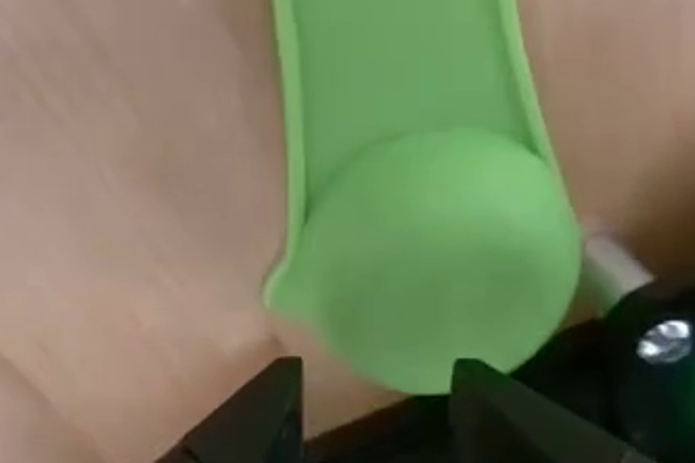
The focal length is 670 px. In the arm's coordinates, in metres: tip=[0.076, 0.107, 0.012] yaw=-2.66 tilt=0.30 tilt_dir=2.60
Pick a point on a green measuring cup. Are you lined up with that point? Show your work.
Green measuring cup: at (428, 254)
Going straight down, the gripper lands at: (358, 305)
Offset right in the picture: about 0.013 m
Offset up in the picture: about 0.009 m
Picture right, in the arm's axes = (cos(yaw), sin(yaw)) = (cos(-2.66), sin(-2.66)) = (-0.886, -0.463)
Picture up, in the arm's axes = (-sin(yaw), cos(yaw)) = (0.463, -0.886)
Move = offset right * picture right + offset up * picture up = 0.013 * (-0.886, -0.463) + 0.009 * (0.463, -0.886) = (-0.007, -0.014) m
Goal = tip + move = (0.076, 0.107) + (-0.007, -0.014) = (0.069, 0.093) m
Distance to move = sqrt((-0.007)^2 + (-0.014)^2) = 0.016 m
Lined up (within 0.02 m)? 0.016 < 0.02, so yes
